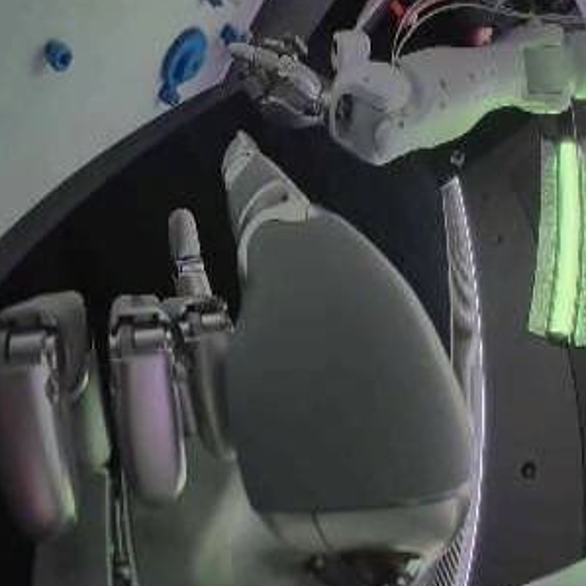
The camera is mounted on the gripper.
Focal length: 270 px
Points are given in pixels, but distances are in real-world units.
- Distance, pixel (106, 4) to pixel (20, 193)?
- 13.9 centimetres
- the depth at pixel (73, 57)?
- 10.4 centimetres
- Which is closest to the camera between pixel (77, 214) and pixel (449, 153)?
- pixel (77, 214)
